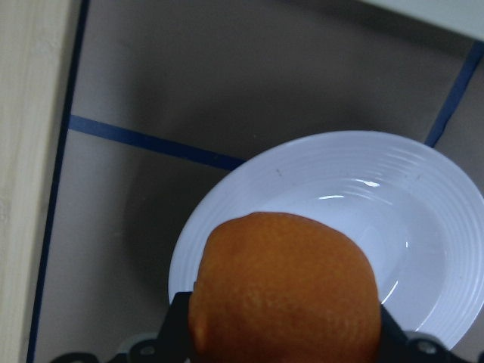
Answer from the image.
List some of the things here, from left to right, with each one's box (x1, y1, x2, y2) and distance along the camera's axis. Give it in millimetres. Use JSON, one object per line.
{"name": "light wooden board", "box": [0, 0, 80, 363], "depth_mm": 196}
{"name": "white plate", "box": [169, 131, 484, 348], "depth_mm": 237}

